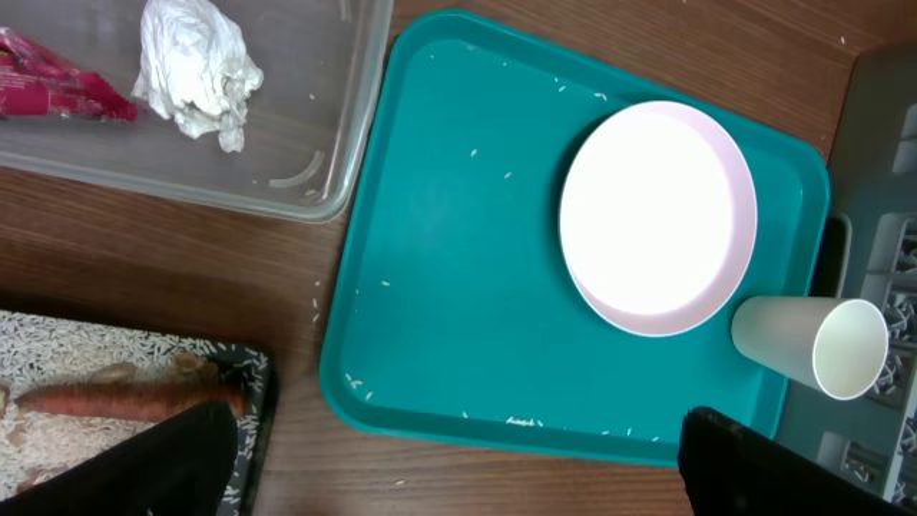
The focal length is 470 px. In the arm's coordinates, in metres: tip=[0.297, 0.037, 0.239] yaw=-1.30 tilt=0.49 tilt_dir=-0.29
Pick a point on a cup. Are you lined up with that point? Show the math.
Cup: pixel (817, 337)
Spot straight below the gripper: (364, 289)
Offset right in the picture ≈ 0.316 m
Offset up in the picture ≈ -0.033 m
Picture right, in the arm's axes = (cos(yaw), sin(yaw)) = (cos(-1.30), sin(-1.30)) = (0.267, -0.964)
Picture up, in the arm's axes = (-sin(yaw), cos(yaw)) = (0.964, 0.267)
Move = offset right * picture right + offset up * picture up = 0.316 * (0.267, -0.964) + (-0.033) * (0.964, 0.267) = (0.053, -0.313) m
Target = tip + move = (0.297, 0.037) + (0.053, -0.313) = (0.350, -0.276) m
Length of the move = sqrt(0.053^2 + (-0.313)^2) = 0.317 m
Lined up (within 0.02 m)? 0.317 >= 0.02, so no
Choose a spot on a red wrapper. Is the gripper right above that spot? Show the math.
Red wrapper: pixel (46, 88)
Spot straight below the gripper: (364, 289)
Offset right in the picture ≈ -0.171 m
Offset up in the picture ≈ 0.116 m
Picture right, in the arm's axes = (cos(yaw), sin(yaw)) = (cos(-1.30), sin(-1.30)) = (0.267, -0.964)
Picture up, in the arm's axes = (-sin(yaw), cos(yaw)) = (0.964, 0.267)
Move = offset right * picture right + offset up * picture up = -0.171 * (0.267, -0.964) + 0.116 * (0.964, 0.267) = (0.066, 0.196) m
Target = tip + move = (0.297, 0.037) + (0.066, 0.196) = (0.363, 0.233) m
Length of the move = sqrt(0.066^2 + 0.196^2) = 0.207 m
Lined up (within 0.02 m)? 0.207 >= 0.02, so no
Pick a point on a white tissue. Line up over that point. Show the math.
White tissue: pixel (198, 79)
Spot straight below the gripper: (364, 289)
Offset right in the picture ≈ -0.094 m
Offset up in the picture ≈ 0.124 m
Picture right, in the arm's axes = (cos(yaw), sin(yaw)) = (cos(-1.30), sin(-1.30)) = (0.267, -0.964)
Picture up, in the arm's axes = (-sin(yaw), cos(yaw)) = (0.964, 0.267)
Move = offset right * picture right + offset up * picture up = -0.094 * (0.267, -0.964) + 0.124 * (0.964, 0.267) = (0.094, 0.124) m
Target = tip + move = (0.297, 0.037) + (0.094, 0.124) = (0.391, 0.161) m
Length of the move = sqrt(0.094^2 + 0.124^2) = 0.156 m
Lined up before the move (within 0.02 m)? 0.156 >= 0.02, so no
